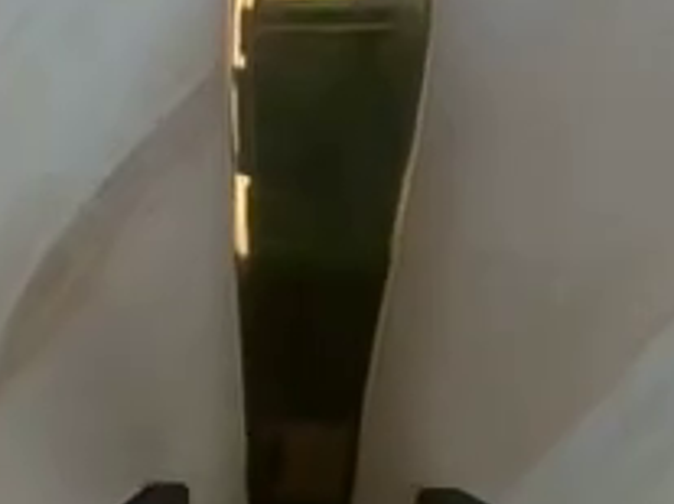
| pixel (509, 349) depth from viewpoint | 0.11 metres |
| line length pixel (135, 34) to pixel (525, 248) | 0.04 metres |
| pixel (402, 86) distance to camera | 0.10 metres |
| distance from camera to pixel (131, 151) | 0.10 metres |
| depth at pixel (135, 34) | 0.10 metres |
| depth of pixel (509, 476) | 0.11 metres |
